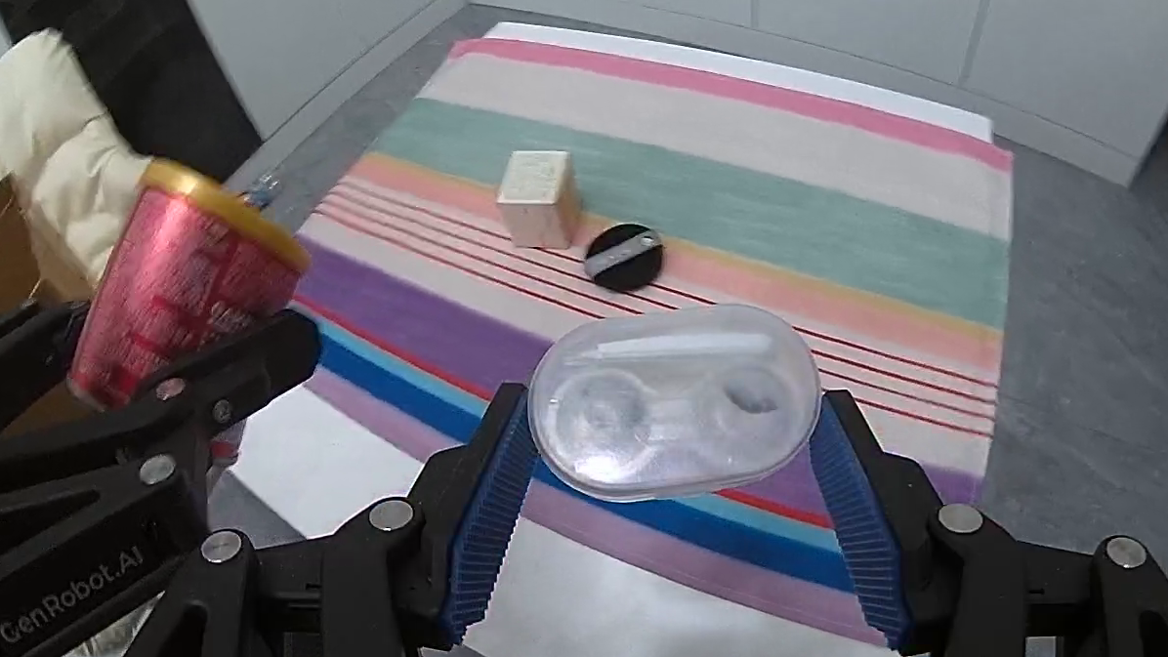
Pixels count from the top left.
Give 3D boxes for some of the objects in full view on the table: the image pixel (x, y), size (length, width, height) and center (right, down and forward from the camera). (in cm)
1. white wooden block: [538, 202], [4.8, 4.4, 5.2], [-3.0, -8.8, 42.9] cm

